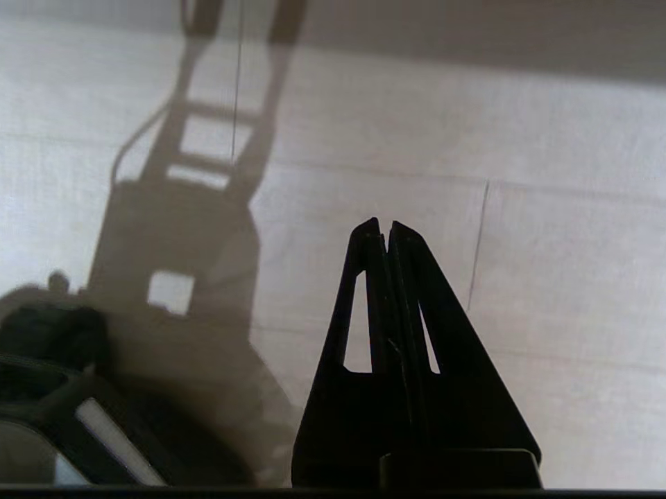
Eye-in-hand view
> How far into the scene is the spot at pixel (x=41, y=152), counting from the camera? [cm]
around 52.0cm
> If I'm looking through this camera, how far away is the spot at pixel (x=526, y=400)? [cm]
around 49.9cm
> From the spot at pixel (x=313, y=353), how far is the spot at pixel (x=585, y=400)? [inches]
around 12.4in
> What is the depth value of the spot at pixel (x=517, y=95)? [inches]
around 17.9in
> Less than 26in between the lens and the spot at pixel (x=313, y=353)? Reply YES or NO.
YES
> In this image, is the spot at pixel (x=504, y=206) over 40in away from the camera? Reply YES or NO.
NO
